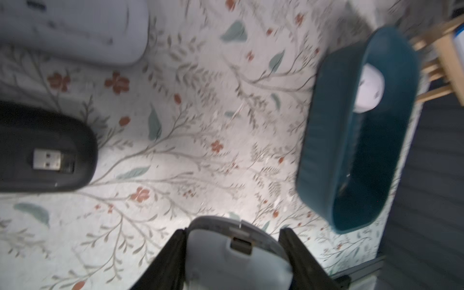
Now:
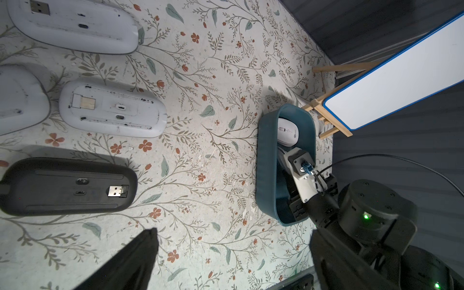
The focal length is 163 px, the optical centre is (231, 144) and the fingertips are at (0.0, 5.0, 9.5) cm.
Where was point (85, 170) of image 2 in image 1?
out of view
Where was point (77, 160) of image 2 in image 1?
out of view
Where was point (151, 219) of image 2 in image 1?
[134, 204]
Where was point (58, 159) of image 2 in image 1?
out of view
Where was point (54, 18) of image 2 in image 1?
out of view
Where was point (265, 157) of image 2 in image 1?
[324, 126]
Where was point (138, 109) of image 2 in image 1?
out of view
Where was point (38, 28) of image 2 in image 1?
out of view
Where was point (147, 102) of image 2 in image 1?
out of view
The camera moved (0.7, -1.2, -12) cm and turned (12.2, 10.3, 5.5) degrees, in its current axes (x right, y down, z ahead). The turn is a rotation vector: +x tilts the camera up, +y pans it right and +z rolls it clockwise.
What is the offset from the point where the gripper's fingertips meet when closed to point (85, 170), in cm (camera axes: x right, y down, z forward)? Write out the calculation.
Match in image 1: out of view, so can't triangulate
Depth by eye: about 18.2 cm
Right of the camera: about -16.3 cm
Down from the camera: about 2.7 cm
From the fingertips = (right, down, depth) - fingertips = (-16.3, 2.7, 18.2) - (0.0, 5.0, 9.5) = (-16.3, -2.3, 8.7) cm
Between the fingers? no
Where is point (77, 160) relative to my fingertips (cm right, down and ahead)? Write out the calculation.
Match in image 1: out of view, so can't triangulate
Depth by eye: about 18.4 cm
Right of the camera = (x - centre x) * depth / focal length = (77 - 231) * 18.4 / 163 = -17.4 cm
Down from the camera = (y - centre y) * depth / focal length = (160 - 144) * 18.4 / 163 = 1.8 cm
From the fingertips = (right, down, depth) - fingertips = (-17.4, 1.8, 18.4) - (0.0, 5.0, 9.5) = (-17.4, -3.2, 8.9) cm
Between the fingers? no
